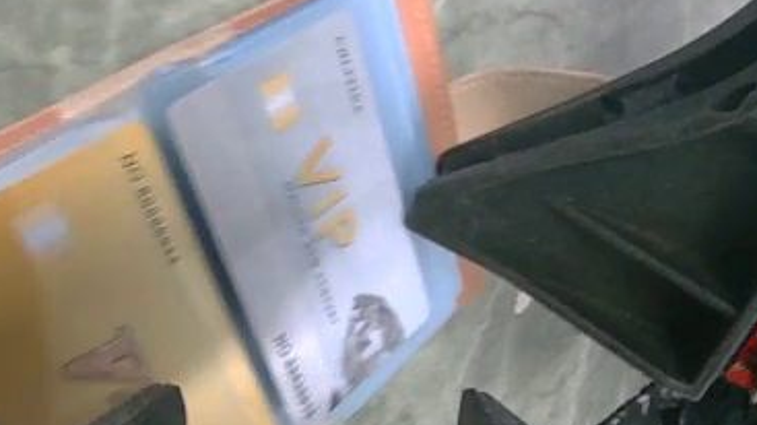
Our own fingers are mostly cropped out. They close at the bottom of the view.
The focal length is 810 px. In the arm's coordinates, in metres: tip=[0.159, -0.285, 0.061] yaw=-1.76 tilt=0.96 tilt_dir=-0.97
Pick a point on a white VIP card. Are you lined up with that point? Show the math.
White VIP card: at (281, 145)
Spot straight below the gripper: (223, 363)
Gap right in the picture ~ 0.015 m
Gap up in the picture ~ 0.047 m
Picture right, in the arm's axes = (cos(yaw), sin(yaw)) = (cos(-1.76), sin(-1.76)) = (-0.188, -0.982)
Picture up, in the arm's axes = (-sin(yaw), cos(yaw)) = (0.982, -0.188)
Move = gap right * picture right + gap up * picture up = 0.015 * (-0.188, -0.982) + 0.047 * (0.982, -0.188) = (0.043, -0.024) m
Target = tip + move = (0.159, -0.285) + (0.043, -0.024) = (0.202, -0.309) m
Distance to move = sqrt(0.043**2 + (-0.024)**2) = 0.049 m
Lined up (within 0.02 m)? 0.049 >= 0.02, so no
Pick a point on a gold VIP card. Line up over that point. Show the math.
Gold VIP card: at (48, 293)
Spot straight below the gripper: (223, 363)
Gap right in the picture ~ -0.038 m
Gap up in the picture ~ 0.021 m
Picture right, in the arm's axes = (cos(yaw), sin(yaw)) = (cos(-1.76), sin(-1.76)) = (-0.188, -0.982)
Picture up, in the arm's axes = (-sin(yaw), cos(yaw)) = (0.982, -0.188)
Move = gap right * picture right + gap up * picture up = -0.038 * (-0.188, -0.982) + 0.021 * (0.982, -0.188) = (0.028, 0.033) m
Target = tip + move = (0.159, -0.285) + (0.028, 0.033) = (0.187, -0.252) m
Distance to move = sqrt(0.028**2 + 0.033**2) = 0.043 m
Already lined up (within 0.02 m)? 0.043 >= 0.02, so no
